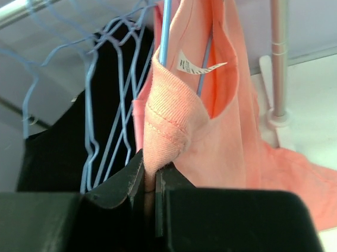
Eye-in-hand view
> Estimate the camera's range to the rack bar at (14, 8). Give it in centimetres. Round it. Write numbers in words.
Twenty-six centimetres.
> Estimate the camera's range to the point at (129, 129). Give it in centimetres. Round it. Write numbers in words.
Forty-six centimetres.
> Estimate the camera's range to the point at (176, 184). Give it in centimetres. Round it. Write numbers in words.
Nine centimetres.
> Estimate the camera's range to the point at (1, 148). Give it in centimetres. Round it. Write numbers in words.
Forty-seven centimetres.
> Estimate the camera's range to the point at (25, 85). Give it in centimetres. Round it. Write numbers in words.
Fifty-seven centimetres.
> Estimate the camera's range to the point at (221, 19). Give it in centimetres. Round it. Write numbers in words.
Twenty-two centimetres.
